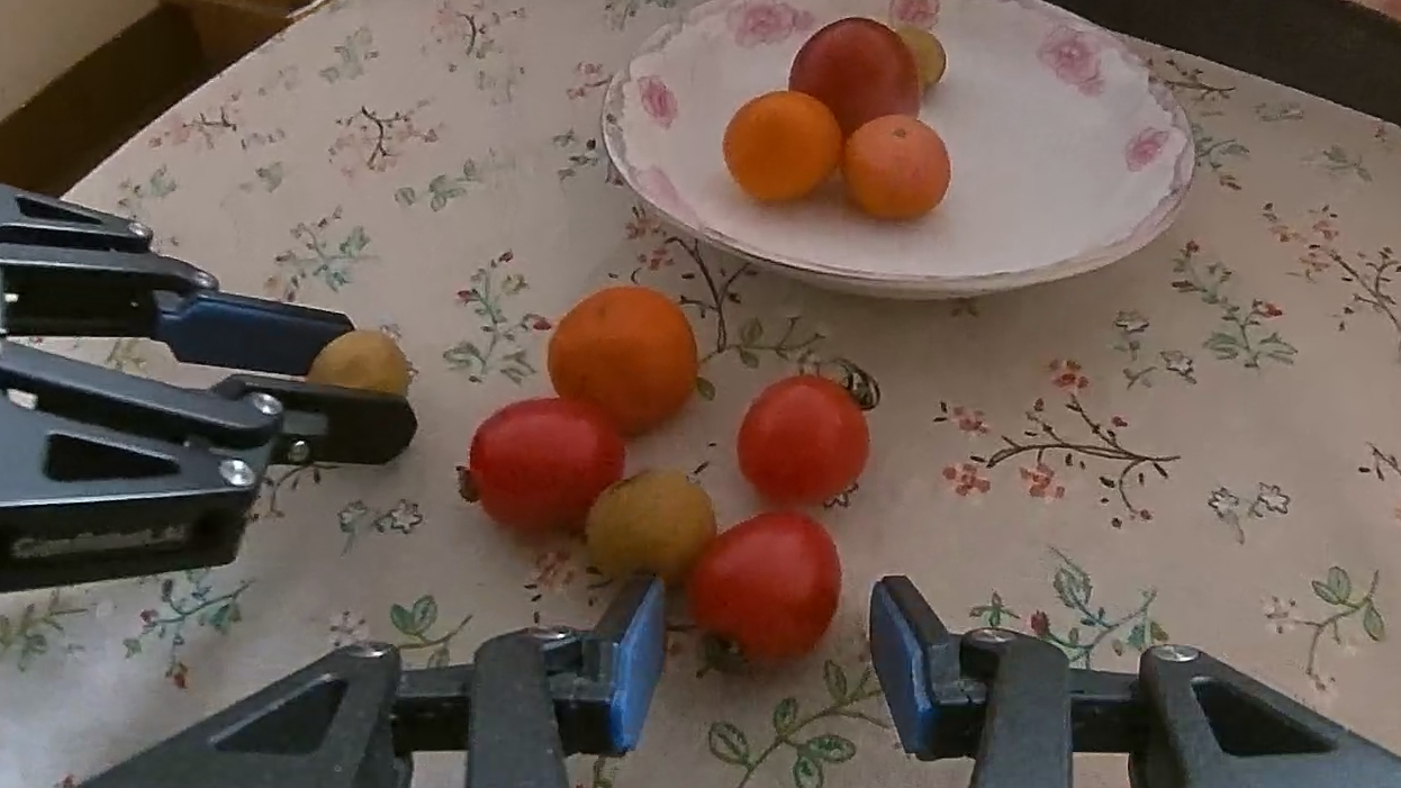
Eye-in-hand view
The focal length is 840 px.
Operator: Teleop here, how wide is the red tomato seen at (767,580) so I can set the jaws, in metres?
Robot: 0.028 m
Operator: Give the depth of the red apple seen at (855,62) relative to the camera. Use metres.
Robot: 0.241 m
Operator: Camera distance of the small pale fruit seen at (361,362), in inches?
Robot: 7.5 in
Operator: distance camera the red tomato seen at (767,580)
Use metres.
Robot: 0.152 m
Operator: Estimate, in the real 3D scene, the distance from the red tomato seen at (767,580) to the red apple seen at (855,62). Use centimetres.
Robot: 16.5 cm
